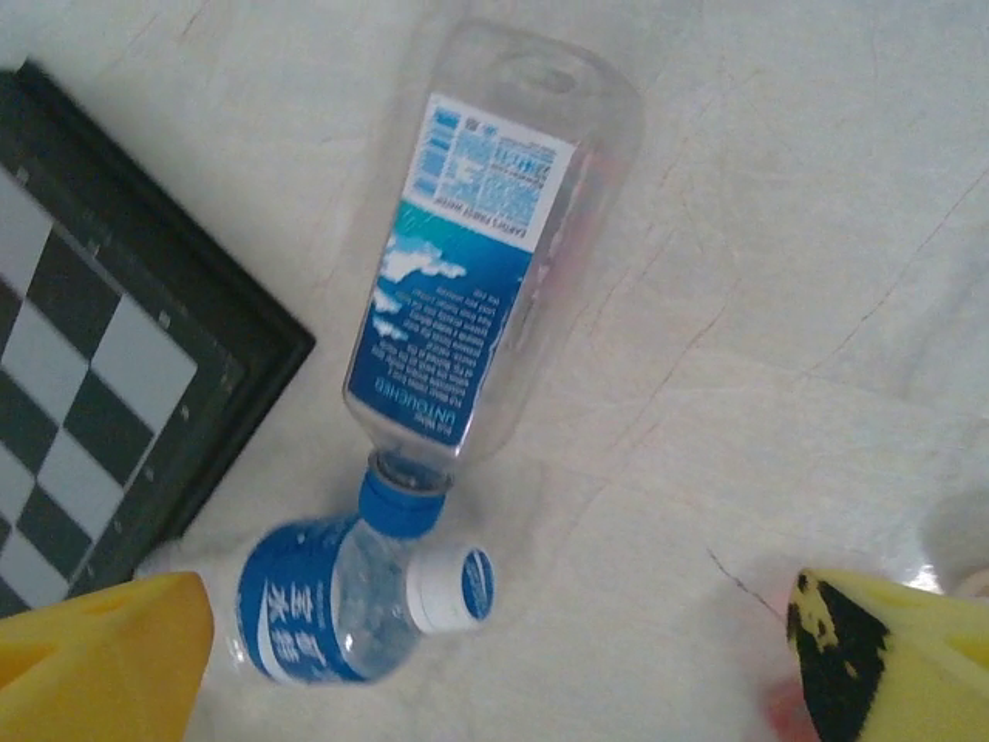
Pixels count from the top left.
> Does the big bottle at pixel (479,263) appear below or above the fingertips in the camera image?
above
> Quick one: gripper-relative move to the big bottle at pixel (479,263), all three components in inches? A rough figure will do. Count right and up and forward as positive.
0, 1, 4
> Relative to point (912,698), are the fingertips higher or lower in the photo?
higher
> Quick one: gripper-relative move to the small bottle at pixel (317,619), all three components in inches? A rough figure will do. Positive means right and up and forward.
-2, -4, 3
